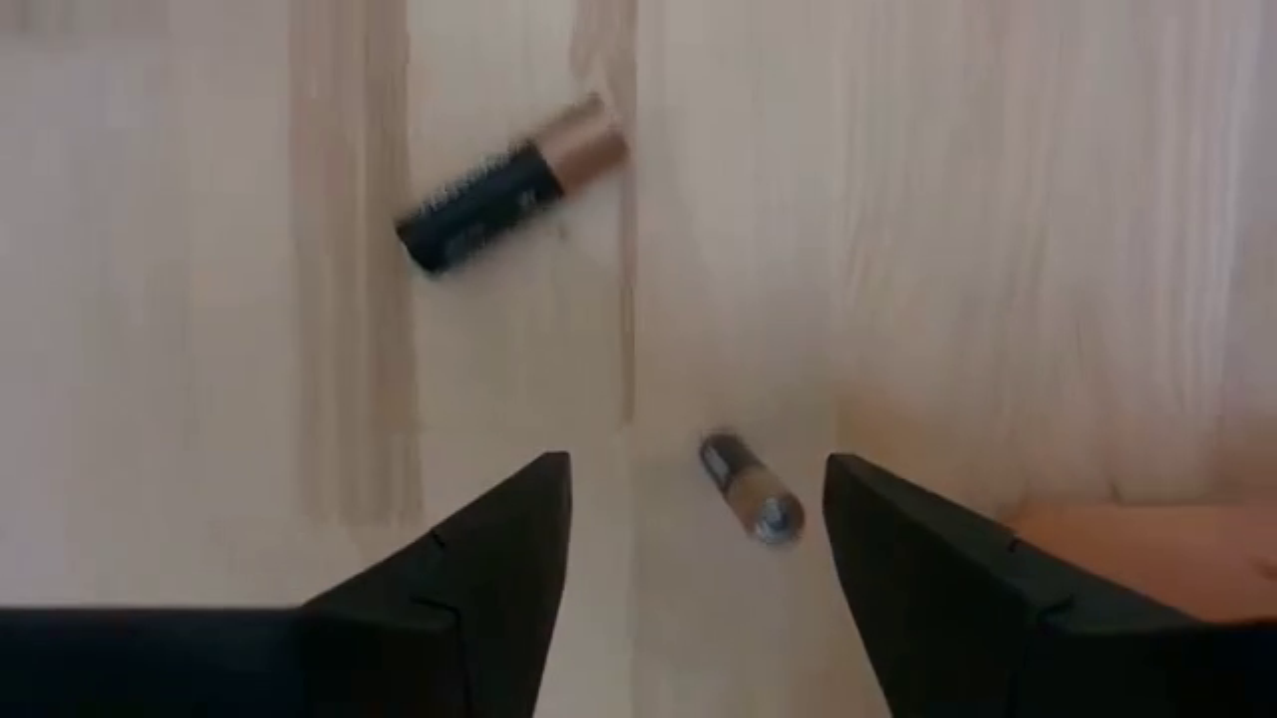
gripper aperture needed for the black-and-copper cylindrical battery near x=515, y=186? 0.013 meters.
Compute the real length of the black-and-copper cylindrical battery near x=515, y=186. 0.049 meters.
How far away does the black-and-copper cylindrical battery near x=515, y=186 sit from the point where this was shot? 0.124 meters.
